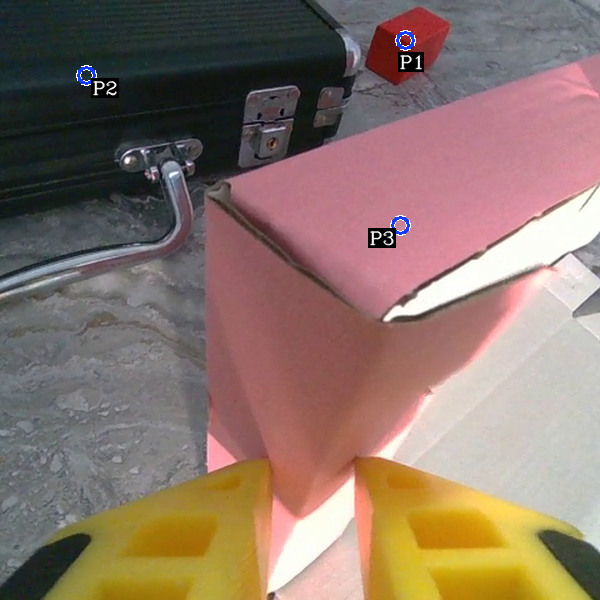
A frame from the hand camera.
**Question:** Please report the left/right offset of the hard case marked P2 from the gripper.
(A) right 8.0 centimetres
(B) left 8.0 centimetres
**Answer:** B

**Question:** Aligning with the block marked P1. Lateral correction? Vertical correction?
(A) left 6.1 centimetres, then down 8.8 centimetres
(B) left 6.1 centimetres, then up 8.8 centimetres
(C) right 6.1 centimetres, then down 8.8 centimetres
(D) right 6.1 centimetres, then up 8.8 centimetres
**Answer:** D

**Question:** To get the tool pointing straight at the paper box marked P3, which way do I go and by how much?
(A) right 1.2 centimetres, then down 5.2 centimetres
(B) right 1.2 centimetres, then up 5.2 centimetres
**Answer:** B

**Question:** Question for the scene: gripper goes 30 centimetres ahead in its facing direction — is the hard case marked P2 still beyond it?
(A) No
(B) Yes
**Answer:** A

